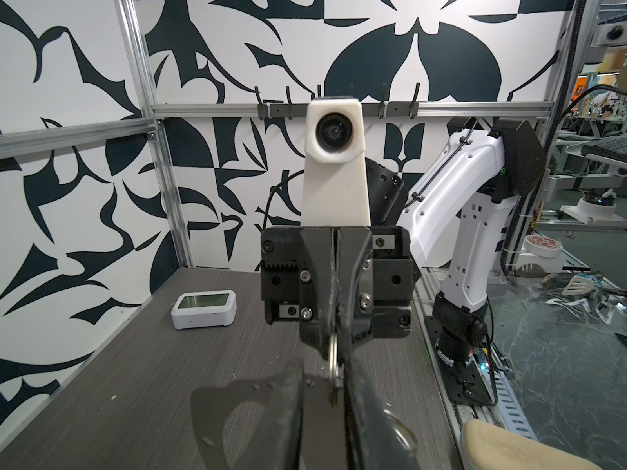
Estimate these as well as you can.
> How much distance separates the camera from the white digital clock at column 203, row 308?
63.0 centimetres.
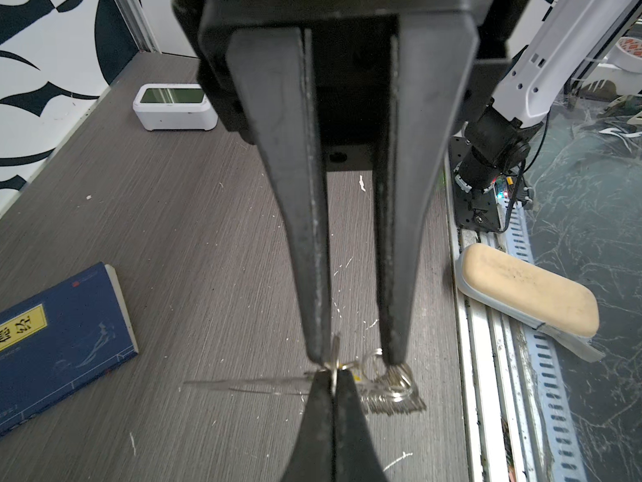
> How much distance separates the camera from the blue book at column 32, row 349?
34.9 centimetres.
